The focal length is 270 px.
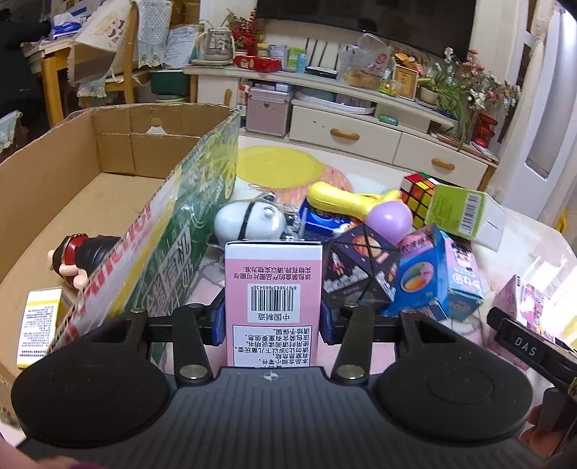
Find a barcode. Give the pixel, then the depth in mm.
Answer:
[272, 299], 115 mm

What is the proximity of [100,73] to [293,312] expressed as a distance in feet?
5.688

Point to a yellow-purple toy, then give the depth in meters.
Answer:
[360, 205], 0.235 meters

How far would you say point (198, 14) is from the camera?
3.990 feet

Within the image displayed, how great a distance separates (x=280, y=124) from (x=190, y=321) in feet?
4.065

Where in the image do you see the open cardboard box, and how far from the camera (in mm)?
[119,144], 290 mm

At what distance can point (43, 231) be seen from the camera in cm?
22.3

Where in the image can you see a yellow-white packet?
(39, 324)

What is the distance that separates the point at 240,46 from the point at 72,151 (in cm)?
132.3

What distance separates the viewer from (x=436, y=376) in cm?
5.0

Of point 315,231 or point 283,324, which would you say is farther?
point 315,231

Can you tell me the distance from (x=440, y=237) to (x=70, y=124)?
40.4 cm

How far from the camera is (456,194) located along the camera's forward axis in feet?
0.743

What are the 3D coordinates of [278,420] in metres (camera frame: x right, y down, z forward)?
(0.001, 0.039, 0.047)

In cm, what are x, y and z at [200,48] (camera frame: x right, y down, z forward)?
(-40.7, -101.5, 120.4)

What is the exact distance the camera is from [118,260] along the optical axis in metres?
0.093

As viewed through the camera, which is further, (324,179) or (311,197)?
(324,179)

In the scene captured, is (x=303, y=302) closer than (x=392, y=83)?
Yes

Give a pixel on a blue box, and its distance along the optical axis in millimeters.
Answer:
(432, 277), 168 millimeters

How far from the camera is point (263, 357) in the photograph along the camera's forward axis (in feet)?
0.374

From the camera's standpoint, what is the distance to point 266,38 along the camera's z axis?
1.221 meters

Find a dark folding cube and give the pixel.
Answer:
(360,267)

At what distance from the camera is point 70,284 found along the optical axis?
6.42 inches
